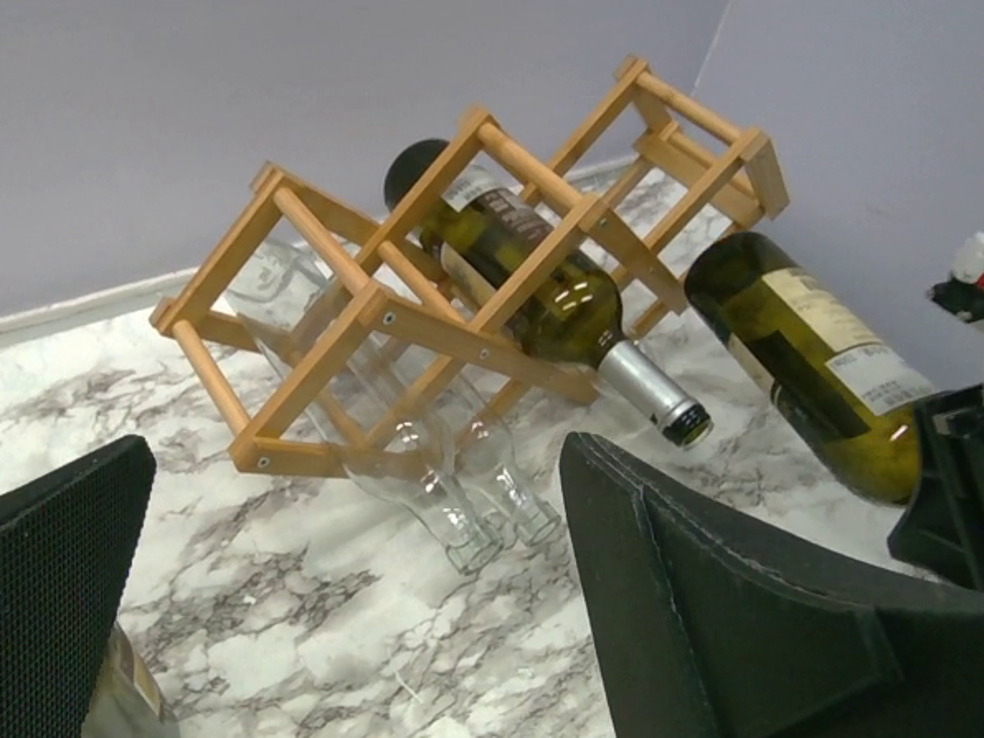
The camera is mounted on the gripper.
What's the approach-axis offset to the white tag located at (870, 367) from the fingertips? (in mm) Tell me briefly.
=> Around 181 mm to go.
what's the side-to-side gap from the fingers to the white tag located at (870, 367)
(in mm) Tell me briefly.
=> From here, 292 mm to the right.
